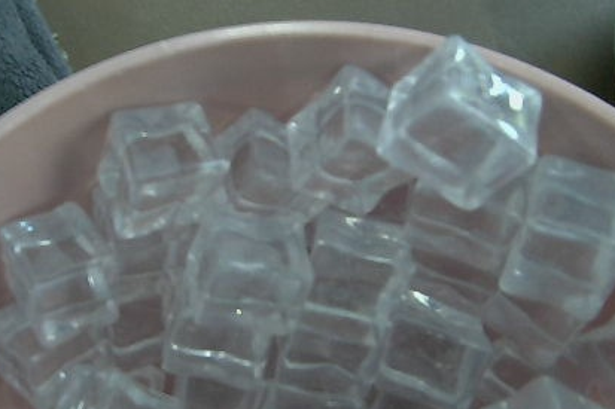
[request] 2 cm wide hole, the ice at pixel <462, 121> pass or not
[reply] No
